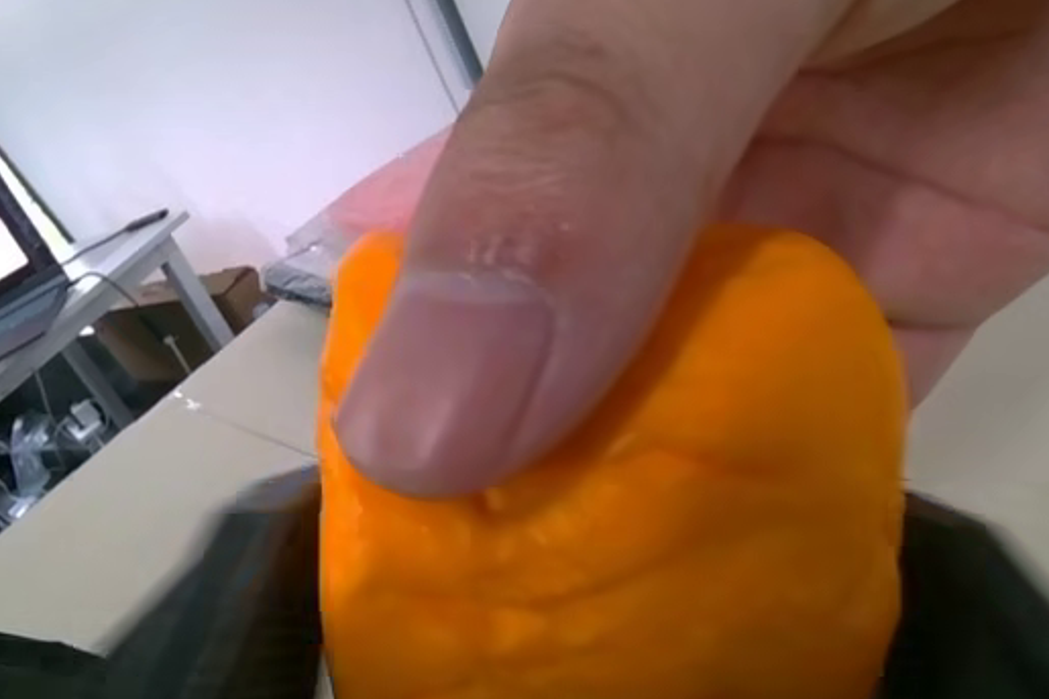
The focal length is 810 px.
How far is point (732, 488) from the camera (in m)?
0.066
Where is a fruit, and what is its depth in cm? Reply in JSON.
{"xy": [630, 551], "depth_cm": 6.7}
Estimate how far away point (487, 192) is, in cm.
6.4
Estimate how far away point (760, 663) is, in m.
0.068
